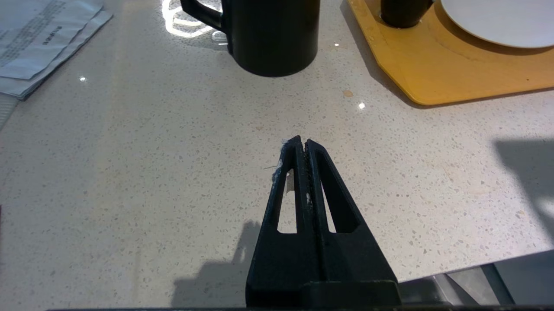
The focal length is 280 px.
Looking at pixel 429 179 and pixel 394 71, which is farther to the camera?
pixel 394 71

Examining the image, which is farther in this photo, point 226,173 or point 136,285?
point 226,173

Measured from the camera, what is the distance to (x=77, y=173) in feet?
1.103

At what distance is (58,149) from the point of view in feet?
1.155

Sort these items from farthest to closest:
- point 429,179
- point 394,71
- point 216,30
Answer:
point 216,30
point 394,71
point 429,179

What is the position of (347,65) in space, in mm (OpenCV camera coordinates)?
(105, -143, 426)

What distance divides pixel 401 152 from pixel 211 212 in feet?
0.795

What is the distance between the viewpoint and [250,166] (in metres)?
0.341

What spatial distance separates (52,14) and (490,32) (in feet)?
2.319

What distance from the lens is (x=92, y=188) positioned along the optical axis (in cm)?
32.6

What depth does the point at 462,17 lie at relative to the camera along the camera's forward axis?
18.00 inches

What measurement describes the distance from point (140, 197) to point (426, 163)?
34.3 cm

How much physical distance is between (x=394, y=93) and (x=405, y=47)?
105 millimetres

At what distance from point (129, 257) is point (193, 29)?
0.367m

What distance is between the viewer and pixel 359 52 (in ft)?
1.442

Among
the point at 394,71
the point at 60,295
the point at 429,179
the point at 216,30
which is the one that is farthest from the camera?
the point at 216,30

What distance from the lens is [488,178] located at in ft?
1.102

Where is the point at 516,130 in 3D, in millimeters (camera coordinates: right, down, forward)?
(316, -39, 369)

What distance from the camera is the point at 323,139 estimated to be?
36.2 centimetres

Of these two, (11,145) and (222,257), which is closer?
(222,257)

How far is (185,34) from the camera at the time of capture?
0.460 meters

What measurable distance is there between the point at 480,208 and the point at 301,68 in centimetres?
29.2

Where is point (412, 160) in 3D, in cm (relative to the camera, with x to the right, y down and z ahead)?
(16.5, 0.1, 34.6)
